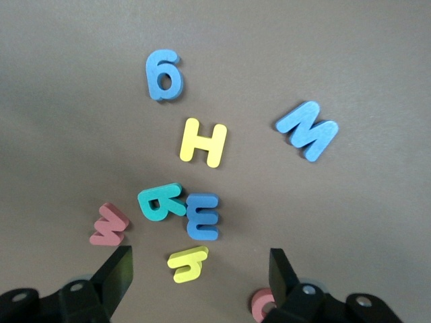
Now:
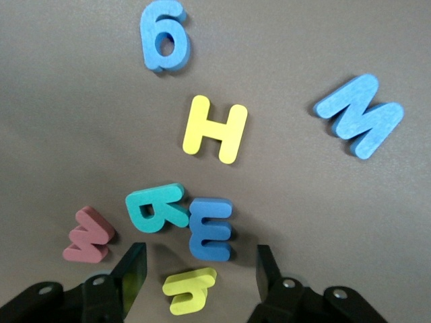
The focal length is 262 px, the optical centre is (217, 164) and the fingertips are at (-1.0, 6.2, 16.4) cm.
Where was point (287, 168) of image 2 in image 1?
[258, 169]
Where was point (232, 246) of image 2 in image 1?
[219, 228]
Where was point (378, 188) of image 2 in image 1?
[325, 182]
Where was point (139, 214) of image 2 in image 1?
[148, 207]
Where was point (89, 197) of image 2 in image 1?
[109, 195]
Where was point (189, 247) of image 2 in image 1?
[187, 231]
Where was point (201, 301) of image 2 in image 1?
[197, 271]
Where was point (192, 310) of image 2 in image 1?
[191, 278]
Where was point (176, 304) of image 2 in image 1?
[178, 274]
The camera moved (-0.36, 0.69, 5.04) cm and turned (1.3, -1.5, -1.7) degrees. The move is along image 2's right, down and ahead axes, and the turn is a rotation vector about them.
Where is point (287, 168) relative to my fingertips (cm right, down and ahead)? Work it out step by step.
Match in image 1: (258, 169)
Lens distortion: small
Without the rotation = (258, 169) rotated by (-1.3, 1.5, 1.7) degrees = (265, 176)
Shift in x = 265 - 287 = -22 px
Pixels from centre = 265 - 217 = 48 px
Depth = (focal length * move right - pixels from centre * move ahead) / shift = (262 * (-0.36) - 48 * 5.04) / (-22) = (-94.32 - 241.92) / (-22) = -336.24 / (-22) = 15.3 cm
Right of the camera = (x - centre x) * depth / focal length = (287 - 217) * 15.3 / 262 = 4.1 cm
Down from the camera = (y - centre y) * depth / focal length = (168 - 164) * 15.3 / 262 = 0.2 cm
Offset = (right, down, depth) - fingertips = (4.1, 0.2, 15.3) - (-1.0, 6.2, 16.4) = (5.1, -6.0, -1.1) cm
Between the fingers? no
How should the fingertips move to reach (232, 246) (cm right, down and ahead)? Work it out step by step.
Match in image 1: (219, 228)
Lens distortion: small, but there's too little parallax to triangulate reliably
Depth by eye: about 15.9 cm
Right of the camera = (x - centre x) * depth / focal length = (232 - 217) * 15.9 / 262 = 0.9 cm
Down from the camera = (y - centre y) * depth / focal length = (246 - 164) * 15.9 / 262 = 5.0 cm
Offset = (right, down, depth) - fingertips = (0.9, 5.0, 15.9) - (-1.0, 6.2, 16.4) = (1.9, -1.2, -0.5) cm
Between the fingers? maybe
